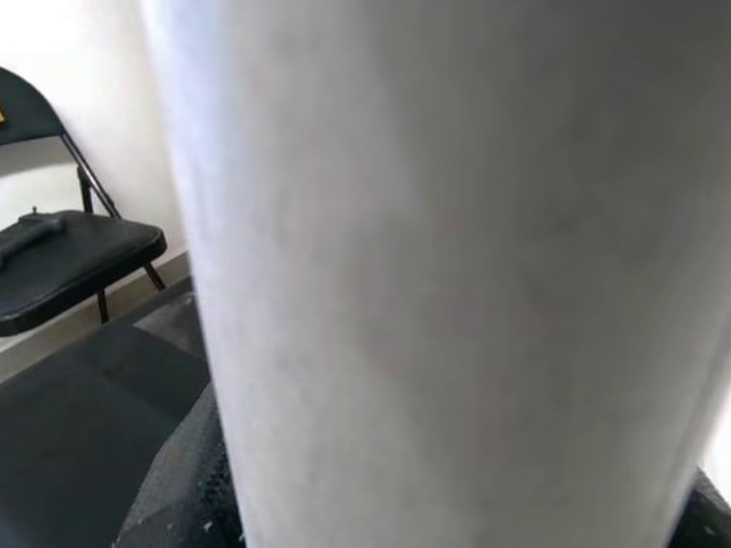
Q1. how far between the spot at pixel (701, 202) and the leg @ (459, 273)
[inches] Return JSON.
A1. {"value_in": 0.9}

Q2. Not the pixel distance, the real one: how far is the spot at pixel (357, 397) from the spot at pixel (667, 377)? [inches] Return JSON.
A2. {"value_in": 1.3}

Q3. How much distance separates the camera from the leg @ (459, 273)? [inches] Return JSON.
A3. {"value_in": 2.0}

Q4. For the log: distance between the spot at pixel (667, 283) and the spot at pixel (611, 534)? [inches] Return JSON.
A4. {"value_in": 1.2}

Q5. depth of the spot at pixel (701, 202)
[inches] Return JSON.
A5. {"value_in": 2.0}

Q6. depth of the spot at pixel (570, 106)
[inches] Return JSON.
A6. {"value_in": 1.8}

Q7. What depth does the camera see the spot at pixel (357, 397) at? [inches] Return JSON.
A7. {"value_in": 2.2}

